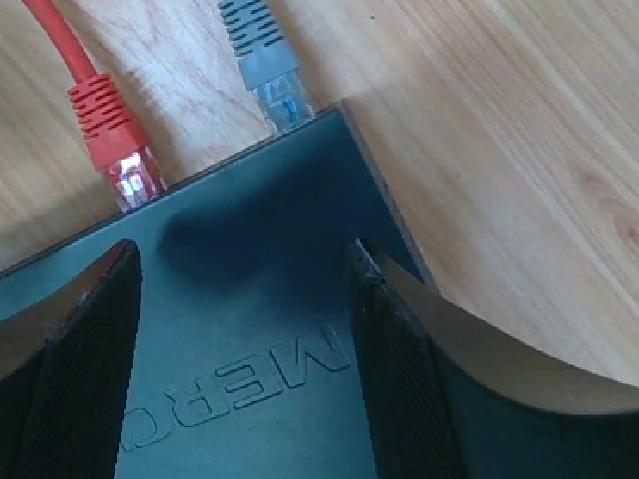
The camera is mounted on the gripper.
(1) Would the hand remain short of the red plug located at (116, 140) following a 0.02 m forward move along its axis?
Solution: Yes.
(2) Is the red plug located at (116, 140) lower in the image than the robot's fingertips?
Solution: No.
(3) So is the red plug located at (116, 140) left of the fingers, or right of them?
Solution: Left.
